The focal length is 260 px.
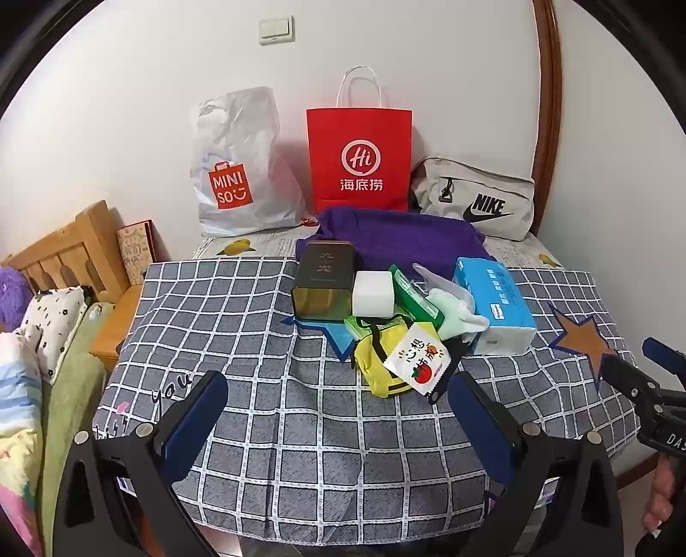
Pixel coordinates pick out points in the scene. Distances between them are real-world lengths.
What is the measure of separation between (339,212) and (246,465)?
52.2 centimetres

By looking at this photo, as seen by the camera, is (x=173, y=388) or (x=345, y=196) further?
(x=345, y=196)

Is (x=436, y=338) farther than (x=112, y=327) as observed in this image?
No

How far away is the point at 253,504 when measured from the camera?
0.601 feet

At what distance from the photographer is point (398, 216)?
0.575 m

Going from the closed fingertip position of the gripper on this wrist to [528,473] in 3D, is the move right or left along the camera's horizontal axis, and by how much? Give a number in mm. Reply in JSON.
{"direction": "right", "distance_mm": 50}

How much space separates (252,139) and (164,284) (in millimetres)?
326

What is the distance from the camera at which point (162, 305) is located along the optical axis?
38.6cm

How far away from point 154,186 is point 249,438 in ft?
2.574

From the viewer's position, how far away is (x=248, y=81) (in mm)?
471

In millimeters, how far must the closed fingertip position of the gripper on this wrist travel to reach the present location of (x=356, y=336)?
196

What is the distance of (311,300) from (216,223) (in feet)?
1.196

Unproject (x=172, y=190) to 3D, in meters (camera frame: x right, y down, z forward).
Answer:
(-0.506, -0.325, 0.637)

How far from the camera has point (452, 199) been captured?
1.795 ft

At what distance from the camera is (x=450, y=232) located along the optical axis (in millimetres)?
546

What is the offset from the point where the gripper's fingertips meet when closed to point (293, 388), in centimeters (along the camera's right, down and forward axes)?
(-4.8, 6.2, 13.8)

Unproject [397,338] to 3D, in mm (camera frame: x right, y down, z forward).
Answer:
(69, 47, 299)

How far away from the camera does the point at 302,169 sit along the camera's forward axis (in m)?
0.643

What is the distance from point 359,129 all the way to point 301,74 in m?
0.239

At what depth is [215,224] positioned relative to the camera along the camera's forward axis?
1.806ft

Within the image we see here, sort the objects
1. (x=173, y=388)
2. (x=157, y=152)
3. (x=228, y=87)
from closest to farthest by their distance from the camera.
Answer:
(x=173, y=388) → (x=228, y=87) → (x=157, y=152)

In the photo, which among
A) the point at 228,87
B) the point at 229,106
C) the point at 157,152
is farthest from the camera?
the point at 157,152

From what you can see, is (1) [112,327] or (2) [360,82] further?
(1) [112,327]

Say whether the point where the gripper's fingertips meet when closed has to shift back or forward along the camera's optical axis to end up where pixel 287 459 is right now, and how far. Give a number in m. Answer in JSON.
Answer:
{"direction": "forward", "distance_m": 0.089}

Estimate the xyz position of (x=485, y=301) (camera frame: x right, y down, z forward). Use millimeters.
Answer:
(192, 5, 308)

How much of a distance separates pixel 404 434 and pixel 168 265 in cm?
50.1

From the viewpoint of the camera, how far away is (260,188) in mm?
482
